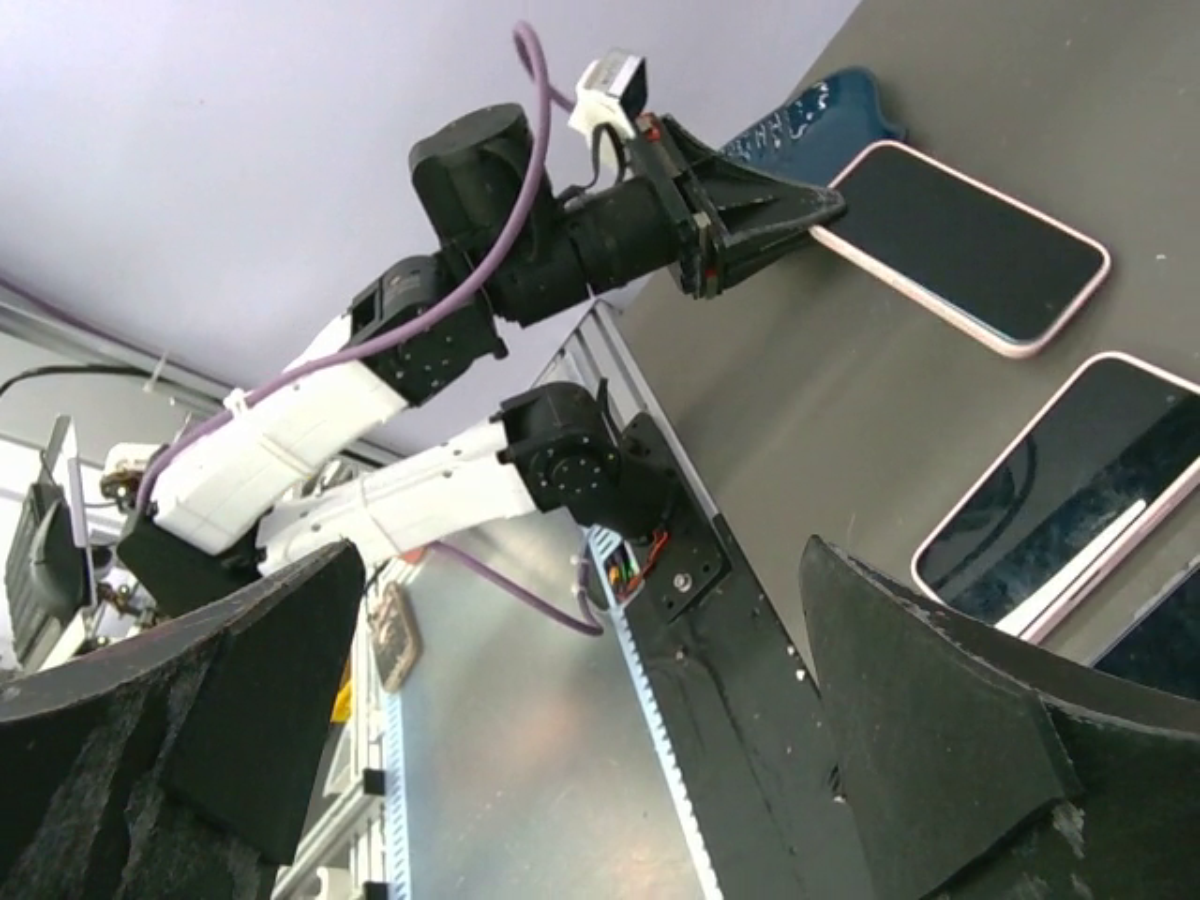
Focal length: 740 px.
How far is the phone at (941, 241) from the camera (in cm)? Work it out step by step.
True size ≈ 16.0 cm
Edge pixels: (833, 184), (1077, 312)
Size in pixels = √((1077 − 833)² + (312 − 184)²) = 276 px
Depth = focal length × true size ÷ size in pixels = 740 × 16.0 ÷ 276 = 42.9 cm
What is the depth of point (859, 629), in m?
0.12
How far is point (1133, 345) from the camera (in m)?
0.36
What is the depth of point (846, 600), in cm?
12.3
